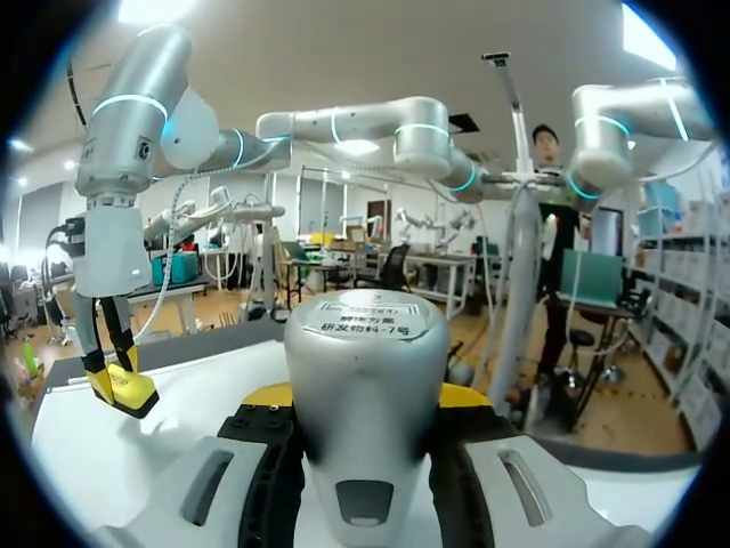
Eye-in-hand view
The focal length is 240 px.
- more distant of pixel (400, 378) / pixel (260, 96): pixel (260, 96)
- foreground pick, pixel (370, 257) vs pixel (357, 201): pixel (370, 257)
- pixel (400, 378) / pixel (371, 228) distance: 5.36 m
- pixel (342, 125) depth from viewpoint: 0.47 m
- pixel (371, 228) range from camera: 5.28 m
